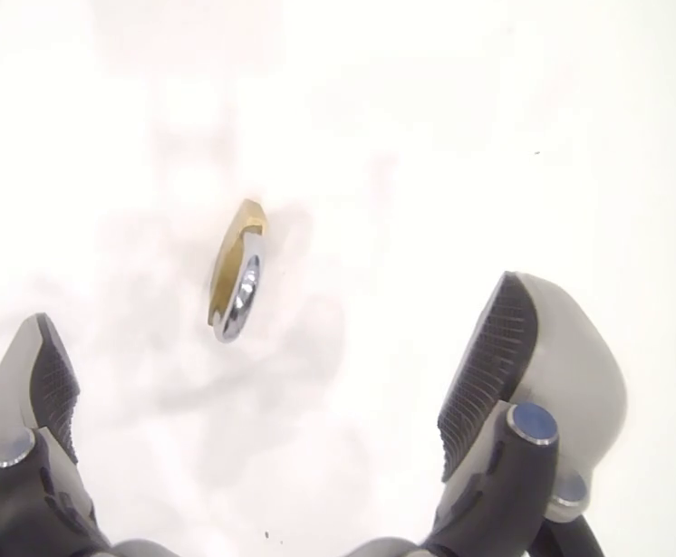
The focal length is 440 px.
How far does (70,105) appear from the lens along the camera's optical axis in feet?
0.488

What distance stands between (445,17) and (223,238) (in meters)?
0.122

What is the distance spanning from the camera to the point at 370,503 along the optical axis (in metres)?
0.255

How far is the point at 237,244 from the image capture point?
0.505ft

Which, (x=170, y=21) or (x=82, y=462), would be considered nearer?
(x=170, y=21)

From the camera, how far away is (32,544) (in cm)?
5.9

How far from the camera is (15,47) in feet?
0.453

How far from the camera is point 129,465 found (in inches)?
8.21

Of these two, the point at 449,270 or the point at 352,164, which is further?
the point at 449,270

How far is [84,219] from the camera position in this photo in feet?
0.538

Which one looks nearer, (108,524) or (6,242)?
(6,242)

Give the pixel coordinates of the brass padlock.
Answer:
(239, 269)

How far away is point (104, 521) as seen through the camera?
0.217 metres

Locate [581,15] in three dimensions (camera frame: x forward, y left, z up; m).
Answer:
(0.185, -0.097, 0.105)

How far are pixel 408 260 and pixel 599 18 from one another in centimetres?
12.3

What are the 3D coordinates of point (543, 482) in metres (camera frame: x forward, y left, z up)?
(0.071, -0.032, -0.032)

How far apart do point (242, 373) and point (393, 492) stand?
0.403 feet

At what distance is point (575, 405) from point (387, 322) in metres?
0.138
